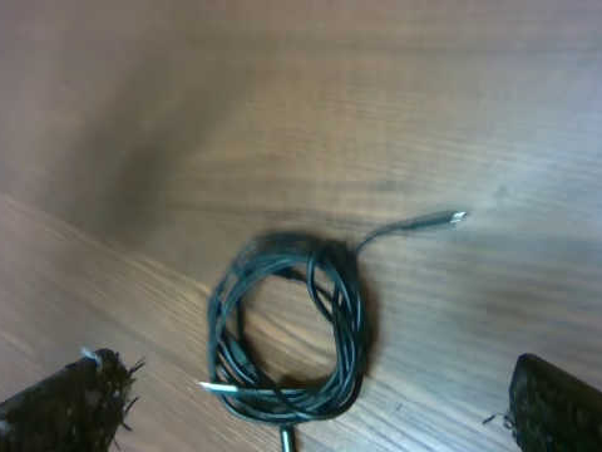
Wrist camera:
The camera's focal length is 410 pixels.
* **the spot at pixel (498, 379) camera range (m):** 0.229
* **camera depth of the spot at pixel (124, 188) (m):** 0.410
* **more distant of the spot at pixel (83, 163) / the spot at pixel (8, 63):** spot at pixel (8, 63)
